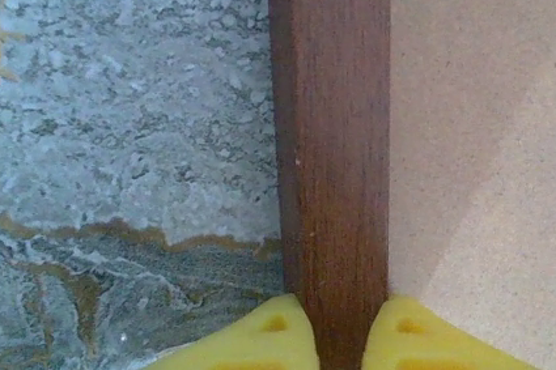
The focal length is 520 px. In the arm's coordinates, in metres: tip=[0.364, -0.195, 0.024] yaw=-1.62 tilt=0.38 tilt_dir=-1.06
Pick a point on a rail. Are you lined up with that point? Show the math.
Rail: pixel (329, 88)
Where the gripper would land: (323, 305)
Offset right in the picture: about -0.003 m
Offset up in the picture: about 0.046 m
Picture right, in the arm's axes = (cos(yaw), sin(yaw)) = (cos(-1.62), sin(-1.62)) = (-0.049, -0.999)
Picture up, in the arm's axes = (-sin(yaw), cos(yaw)) = (0.999, -0.049)
Move = offset right * picture right + offset up * picture up = -0.003 * (-0.049, -0.999) + 0.046 * (0.999, -0.049) = (0.046, 0.001) m
Goal = tip + move = (0.364, -0.195) + (0.046, 0.001) = (0.410, -0.194) m
Length of the move = sqrt(0.046^2 + 0.001^2) = 0.046 m
Lined up (within 0.02 m)? 0.046 >= 0.02, so no
